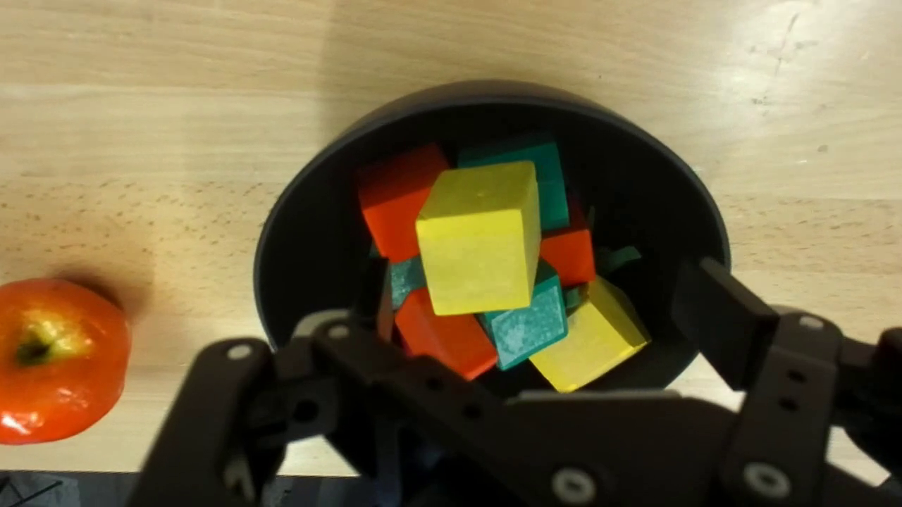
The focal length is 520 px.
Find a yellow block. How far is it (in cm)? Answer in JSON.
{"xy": [477, 220], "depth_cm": 14.1}
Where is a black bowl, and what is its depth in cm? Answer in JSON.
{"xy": [628, 177], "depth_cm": 19.7}
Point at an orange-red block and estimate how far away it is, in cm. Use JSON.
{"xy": [565, 251], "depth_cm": 19.6}
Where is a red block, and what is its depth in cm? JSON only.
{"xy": [396, 182], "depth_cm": 18.0}
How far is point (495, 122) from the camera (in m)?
0.199
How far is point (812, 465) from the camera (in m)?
0.069
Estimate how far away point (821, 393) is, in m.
0.086
